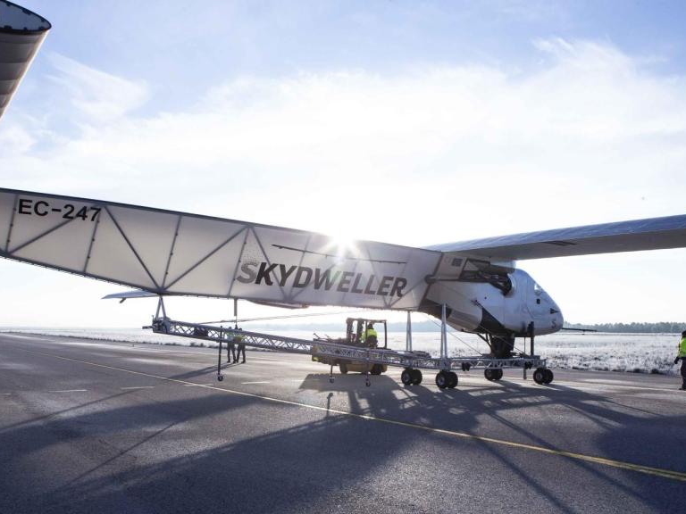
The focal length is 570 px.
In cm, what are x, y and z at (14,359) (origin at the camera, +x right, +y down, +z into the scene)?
(-1853, 577, 3164)

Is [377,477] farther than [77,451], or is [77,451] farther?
[77,451]

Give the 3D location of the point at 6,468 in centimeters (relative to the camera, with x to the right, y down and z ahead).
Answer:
(-430, 270, 717)

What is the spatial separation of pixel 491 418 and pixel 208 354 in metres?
32.7

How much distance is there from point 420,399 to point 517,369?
17184 mm

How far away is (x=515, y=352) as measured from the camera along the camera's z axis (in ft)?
69.8

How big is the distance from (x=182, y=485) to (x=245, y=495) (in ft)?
2.77

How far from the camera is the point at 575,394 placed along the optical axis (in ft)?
54.4

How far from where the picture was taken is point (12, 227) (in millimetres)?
11836

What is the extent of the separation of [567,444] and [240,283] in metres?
8.56

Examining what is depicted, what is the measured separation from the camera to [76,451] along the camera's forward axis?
8.13m

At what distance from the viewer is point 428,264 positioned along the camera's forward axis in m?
17.9

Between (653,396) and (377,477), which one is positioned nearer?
(377,477)

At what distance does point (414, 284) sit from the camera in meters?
17.9

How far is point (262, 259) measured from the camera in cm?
1451

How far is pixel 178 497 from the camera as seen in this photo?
5.91m

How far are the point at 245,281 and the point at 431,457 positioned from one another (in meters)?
7.84

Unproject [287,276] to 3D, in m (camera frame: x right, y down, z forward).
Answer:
(-1.48, 0.51, 15.04)

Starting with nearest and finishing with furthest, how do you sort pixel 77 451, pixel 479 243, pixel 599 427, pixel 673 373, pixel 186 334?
pixel 77 451
pixel 599 427
pixel 186 334
pixel 479 243
pixel 673 373

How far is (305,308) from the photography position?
16319 mm

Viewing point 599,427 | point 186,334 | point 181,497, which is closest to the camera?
point 181,497

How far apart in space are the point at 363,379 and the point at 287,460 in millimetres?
14861

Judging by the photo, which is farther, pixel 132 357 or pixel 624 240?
pixel 132 357
